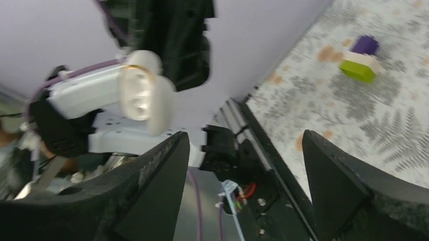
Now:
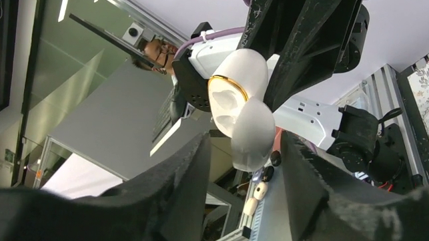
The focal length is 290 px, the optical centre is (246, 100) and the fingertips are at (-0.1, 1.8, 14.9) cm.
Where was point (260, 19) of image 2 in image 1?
[144, 35]
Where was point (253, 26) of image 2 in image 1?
[140, 40]
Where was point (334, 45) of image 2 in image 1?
[194, 52]
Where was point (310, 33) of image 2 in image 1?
[179, 41]
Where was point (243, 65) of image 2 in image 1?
[146, 57]
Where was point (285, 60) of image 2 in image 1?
[167, 59]
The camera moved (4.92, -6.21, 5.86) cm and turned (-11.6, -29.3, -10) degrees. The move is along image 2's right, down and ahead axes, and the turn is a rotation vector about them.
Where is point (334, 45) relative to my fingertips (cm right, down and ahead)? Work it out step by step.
Match in image 1: (194, 52)
Lens distortion: small
With the camera's turn undone = (194, 52) rotated by (11.6, 29.3, 10) degrees = (364, -12)
Disparity in y = -12 - 45 = -57 px
Pixels from centre = -12 - 100 = -112 px
Depth = (focal length * move down - pixels from centre * move ahead) / disparity = (290 * (-6.21) - (-112) * 5.86) / (-57) = (-1800.9 - (-656.32)) / (-57) = -1144.58 / (-57) = 20.1 cm
Right of the camera = (x - centre x) * depth / focal length = (334 - 246) * 20.1 / 290 = 6.1 cm
Down from the camera = (y - centre y) * depth / focal length = (45 - 100) * 20.1 / 290 = -3.8 cm
Offset = (right, down, depth) - fingertips = (6.1, -3.8, 20.1) - (-0.1, 1.8, 14.9) = (6.2, -5.6, 5.2) cm
Is that point where the fingertips would close? no
